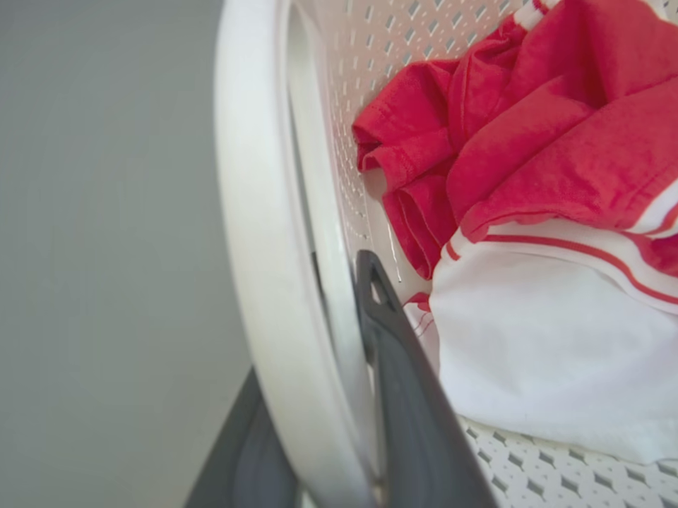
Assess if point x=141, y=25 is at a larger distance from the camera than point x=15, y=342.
yes
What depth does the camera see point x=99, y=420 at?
about 36.0 centimeters
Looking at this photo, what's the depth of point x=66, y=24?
about 42.9 centimeters
